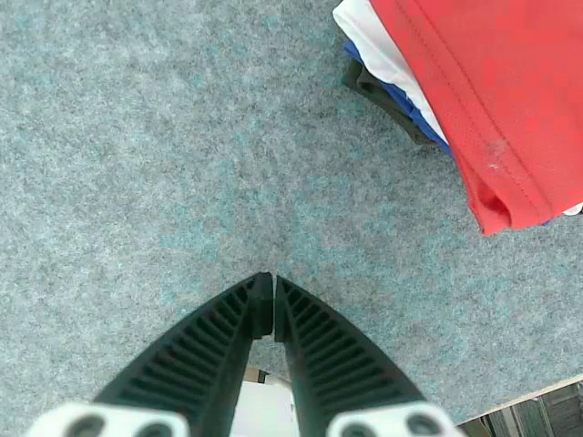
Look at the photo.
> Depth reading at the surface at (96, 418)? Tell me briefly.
I'd say 7.1 cm.
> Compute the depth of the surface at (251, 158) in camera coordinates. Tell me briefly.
The camera is 23.2 cm from the surface at (251, 158).
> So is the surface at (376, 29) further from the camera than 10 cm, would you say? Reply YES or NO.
YES
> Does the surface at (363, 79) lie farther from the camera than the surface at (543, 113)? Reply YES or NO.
YES
